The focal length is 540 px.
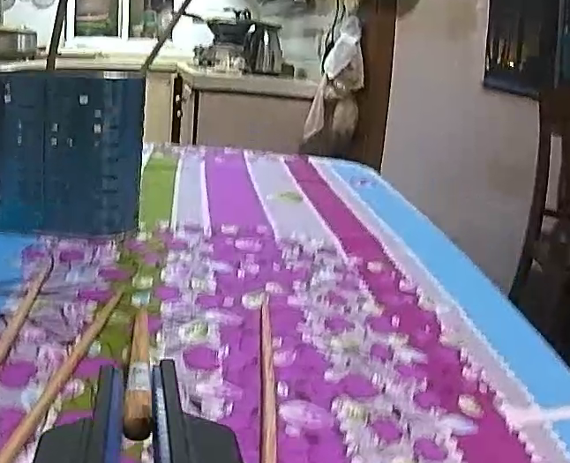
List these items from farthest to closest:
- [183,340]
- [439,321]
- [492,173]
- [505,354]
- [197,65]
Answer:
[197,65]
[492,173]
[439,321]
[505,354]
[183,340]

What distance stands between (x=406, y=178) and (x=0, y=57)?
2.367 meters

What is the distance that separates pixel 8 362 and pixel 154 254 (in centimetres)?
18.3

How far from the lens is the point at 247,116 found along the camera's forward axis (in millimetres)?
1856

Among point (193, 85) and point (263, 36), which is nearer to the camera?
point (193, 85)

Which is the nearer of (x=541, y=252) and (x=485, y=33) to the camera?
(x=485, y=33)

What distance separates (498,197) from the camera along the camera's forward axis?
1873 millimetres

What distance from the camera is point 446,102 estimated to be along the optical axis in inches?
66.90

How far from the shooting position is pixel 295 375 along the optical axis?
0.300 m

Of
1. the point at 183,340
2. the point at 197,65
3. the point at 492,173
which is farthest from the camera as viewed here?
the point at 197,65

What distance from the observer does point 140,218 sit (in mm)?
502

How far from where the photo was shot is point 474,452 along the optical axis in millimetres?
254

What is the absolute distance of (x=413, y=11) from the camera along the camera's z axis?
5.160ft

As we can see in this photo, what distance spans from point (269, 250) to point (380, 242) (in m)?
0.124

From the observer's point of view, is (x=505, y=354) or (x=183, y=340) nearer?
(x=183, y=340)

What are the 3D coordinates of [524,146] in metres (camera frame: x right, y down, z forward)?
(0.900, -0.306, 1.845)

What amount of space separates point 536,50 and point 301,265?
1821 millimetres

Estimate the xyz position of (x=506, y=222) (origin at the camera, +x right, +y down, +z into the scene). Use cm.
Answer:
(84.1, -3.8, 191.8)

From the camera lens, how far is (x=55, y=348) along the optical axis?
0.281m

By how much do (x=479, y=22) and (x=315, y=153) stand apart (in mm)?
754

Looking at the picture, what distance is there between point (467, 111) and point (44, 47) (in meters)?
2.717

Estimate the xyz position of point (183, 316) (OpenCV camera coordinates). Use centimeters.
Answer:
(-6.5, 5.5, 34.3)

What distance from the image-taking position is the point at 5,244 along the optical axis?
1.319 ft
